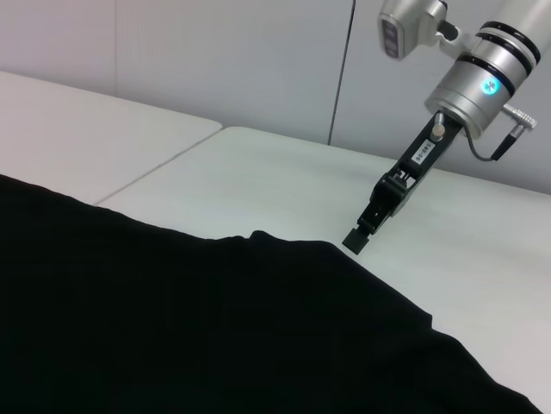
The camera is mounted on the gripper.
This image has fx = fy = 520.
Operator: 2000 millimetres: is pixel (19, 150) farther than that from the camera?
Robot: no
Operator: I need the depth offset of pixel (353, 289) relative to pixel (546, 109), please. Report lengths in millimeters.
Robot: roughly -291 millimetres
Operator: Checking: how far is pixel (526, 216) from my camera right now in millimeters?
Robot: roughly 659 millimetres
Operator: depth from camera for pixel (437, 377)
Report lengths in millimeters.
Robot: roughly 361 millimetres
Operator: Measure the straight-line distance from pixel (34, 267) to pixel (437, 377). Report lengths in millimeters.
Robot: roughly 318 millimetres
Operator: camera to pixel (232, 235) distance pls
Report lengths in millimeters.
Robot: roughly 523 millimetres
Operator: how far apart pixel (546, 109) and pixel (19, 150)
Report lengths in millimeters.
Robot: roughly 693 millimetres
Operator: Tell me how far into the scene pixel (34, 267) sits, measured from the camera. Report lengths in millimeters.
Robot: roughly 427 millimetres
